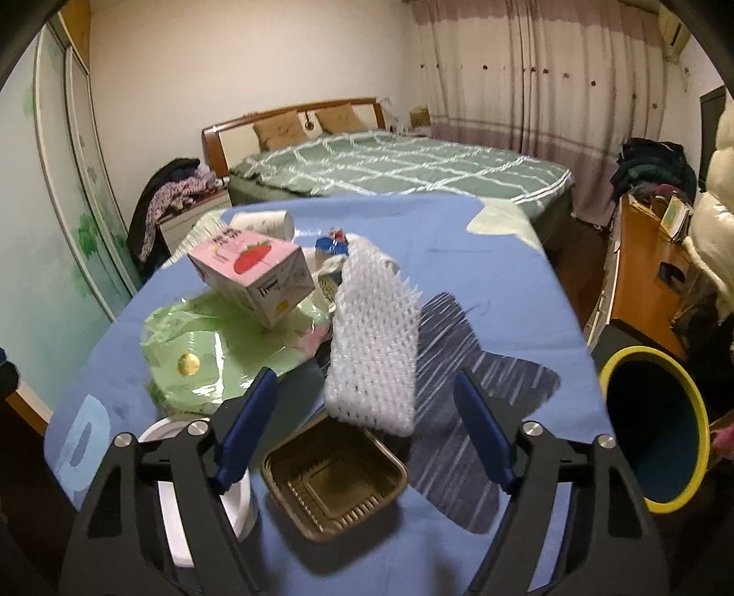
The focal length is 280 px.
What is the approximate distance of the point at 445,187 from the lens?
109.2cm

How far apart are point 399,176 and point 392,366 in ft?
4.198

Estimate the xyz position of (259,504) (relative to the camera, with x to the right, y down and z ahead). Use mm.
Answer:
(-68, 134, 138)

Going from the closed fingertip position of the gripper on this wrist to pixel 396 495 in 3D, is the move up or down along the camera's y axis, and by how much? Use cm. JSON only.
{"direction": "down", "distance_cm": 6.5}

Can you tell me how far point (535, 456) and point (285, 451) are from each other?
0.143m

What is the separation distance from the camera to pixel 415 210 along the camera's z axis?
42.8 centimetres

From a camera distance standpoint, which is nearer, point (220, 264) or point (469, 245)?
point (220, 264)

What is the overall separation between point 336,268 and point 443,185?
3.404ft

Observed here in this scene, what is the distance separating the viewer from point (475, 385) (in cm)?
9.6

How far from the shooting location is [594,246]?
5.962 feet

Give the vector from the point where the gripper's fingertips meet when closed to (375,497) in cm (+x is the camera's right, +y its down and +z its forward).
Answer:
(0.6, 8.3, 1.2)

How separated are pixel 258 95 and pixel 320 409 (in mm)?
2662

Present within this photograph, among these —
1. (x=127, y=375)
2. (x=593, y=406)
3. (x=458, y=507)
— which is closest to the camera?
(x=458, y=507)

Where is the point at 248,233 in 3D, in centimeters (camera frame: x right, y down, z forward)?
(-9.5, -5.5, 21.5)

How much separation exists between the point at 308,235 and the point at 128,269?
179.3 centimetres

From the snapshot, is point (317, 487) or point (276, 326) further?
point (276, 326)

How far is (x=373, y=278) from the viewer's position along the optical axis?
220 millimetres

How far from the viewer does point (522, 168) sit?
1372 mm

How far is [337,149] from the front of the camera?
2016mm

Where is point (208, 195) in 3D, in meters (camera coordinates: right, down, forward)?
(-1.135, -0.760, 1.736)

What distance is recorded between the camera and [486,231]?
1.217 feet

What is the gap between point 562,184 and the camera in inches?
49.59

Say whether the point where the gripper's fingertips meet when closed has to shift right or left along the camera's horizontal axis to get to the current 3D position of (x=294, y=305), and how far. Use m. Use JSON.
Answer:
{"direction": "left", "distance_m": 0.050}

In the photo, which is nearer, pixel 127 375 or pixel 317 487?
pixel 317 487

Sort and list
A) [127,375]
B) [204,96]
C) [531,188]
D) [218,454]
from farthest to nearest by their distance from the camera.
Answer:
[204,96] → [531,188] → [127,375] → [218,454]

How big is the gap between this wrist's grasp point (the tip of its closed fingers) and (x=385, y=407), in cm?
3.7

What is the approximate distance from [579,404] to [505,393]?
0.070m
